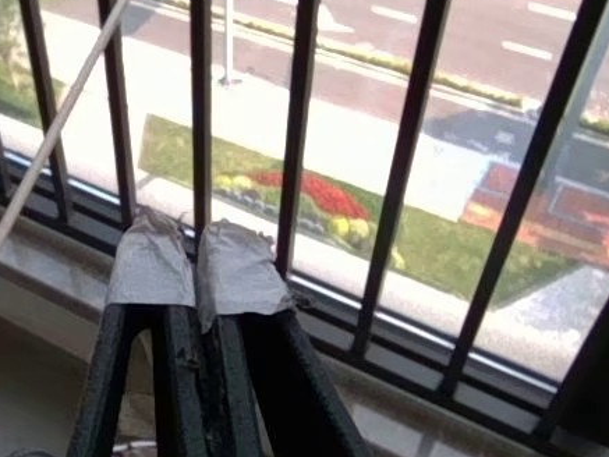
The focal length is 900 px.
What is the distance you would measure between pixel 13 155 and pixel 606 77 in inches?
35.74

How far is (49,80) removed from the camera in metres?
1.220

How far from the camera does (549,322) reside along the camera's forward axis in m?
1.180

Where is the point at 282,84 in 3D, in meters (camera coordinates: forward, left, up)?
(1.048, 0.030, 0.160)

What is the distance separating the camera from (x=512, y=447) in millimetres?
1260

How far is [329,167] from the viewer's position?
3.668 ft

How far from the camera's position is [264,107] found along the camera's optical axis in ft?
3.575

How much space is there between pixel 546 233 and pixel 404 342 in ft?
0.979

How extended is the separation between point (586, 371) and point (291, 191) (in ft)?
1.328

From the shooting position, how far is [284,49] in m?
1.007

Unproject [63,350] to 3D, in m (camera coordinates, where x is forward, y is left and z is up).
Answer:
(1.535, 0.420, -0.213)

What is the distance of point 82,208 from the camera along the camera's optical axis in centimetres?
141.3

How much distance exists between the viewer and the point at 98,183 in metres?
1.364

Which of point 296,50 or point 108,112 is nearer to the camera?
point 296,50

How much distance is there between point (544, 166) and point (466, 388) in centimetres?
39.5

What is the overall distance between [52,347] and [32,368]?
0.087 m

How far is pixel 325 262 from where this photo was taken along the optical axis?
1262 millimetres

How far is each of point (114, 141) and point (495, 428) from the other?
2.053 feet

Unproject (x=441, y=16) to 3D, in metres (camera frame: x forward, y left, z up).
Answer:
(0.885, -0.118, 0.192)
